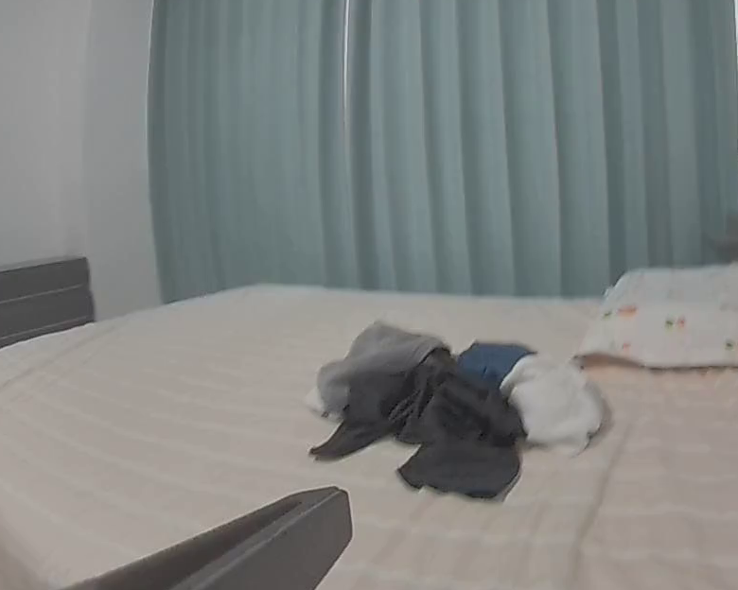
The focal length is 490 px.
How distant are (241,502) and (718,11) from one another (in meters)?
2.00

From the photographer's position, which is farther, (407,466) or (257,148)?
(257,148)

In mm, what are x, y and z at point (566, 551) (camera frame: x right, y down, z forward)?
(178, 263, 437)

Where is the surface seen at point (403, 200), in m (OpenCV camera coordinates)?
(0.142, -0.412, 2.177)

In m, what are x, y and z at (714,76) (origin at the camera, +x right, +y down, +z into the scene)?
(1.194, -0.802, 1.344)

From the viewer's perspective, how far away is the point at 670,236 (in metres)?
1.58

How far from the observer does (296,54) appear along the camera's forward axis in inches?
93.51

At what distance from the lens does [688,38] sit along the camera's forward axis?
1367mm

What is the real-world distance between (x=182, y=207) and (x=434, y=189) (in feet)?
5.69

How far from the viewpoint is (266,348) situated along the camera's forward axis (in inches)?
51.55

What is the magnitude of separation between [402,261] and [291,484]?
1.64 m

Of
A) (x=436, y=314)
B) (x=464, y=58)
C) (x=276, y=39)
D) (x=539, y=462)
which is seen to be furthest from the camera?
(x=276, y=39)

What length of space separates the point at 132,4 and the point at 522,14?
2579mm

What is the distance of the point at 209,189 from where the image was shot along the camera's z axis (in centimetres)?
289.3

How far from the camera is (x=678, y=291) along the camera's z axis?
3.374 ft

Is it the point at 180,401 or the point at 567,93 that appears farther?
the point at 567,93

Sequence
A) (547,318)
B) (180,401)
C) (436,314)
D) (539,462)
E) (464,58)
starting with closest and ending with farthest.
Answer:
(539,462) → (180,401) → (547,318) → (436,314) → (464,58)

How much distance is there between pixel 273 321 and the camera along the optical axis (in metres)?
1.60

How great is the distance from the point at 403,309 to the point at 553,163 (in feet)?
2.69

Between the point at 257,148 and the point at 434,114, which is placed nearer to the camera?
the point at 434,114

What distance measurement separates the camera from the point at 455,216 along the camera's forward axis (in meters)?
2.05

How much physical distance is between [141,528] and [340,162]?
6.395 ft

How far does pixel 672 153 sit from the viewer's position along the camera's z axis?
150.4 cm
